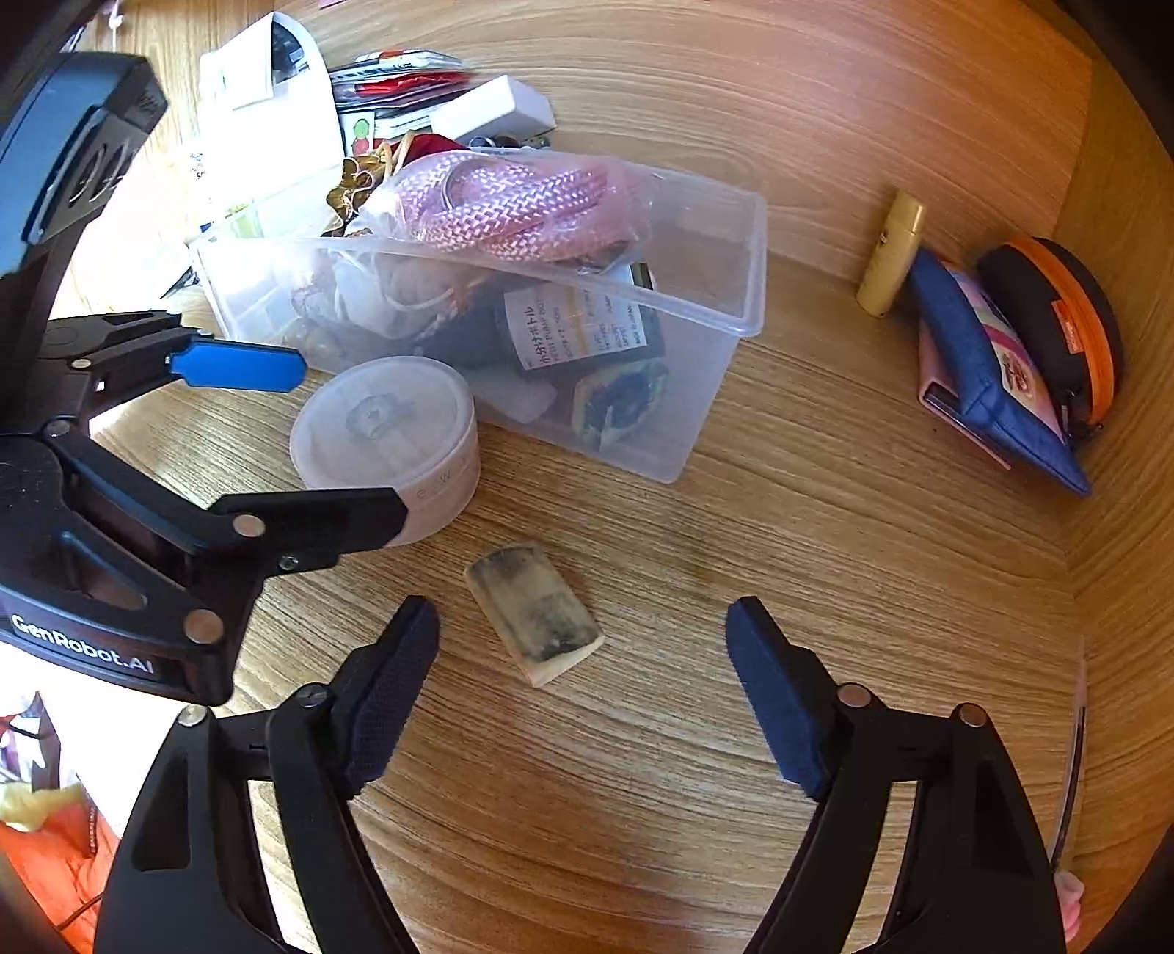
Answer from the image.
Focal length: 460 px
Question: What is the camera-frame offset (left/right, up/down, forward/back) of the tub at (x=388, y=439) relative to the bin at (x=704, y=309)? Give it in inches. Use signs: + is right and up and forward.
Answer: [-3.5, -1.2, 1.1]

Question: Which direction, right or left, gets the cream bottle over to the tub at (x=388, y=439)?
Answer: left

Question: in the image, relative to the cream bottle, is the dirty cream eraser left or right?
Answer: left

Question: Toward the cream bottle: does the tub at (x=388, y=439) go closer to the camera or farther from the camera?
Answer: farther

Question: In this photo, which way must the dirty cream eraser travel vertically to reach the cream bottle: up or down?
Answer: up

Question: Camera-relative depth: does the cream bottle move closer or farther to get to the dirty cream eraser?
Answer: closer

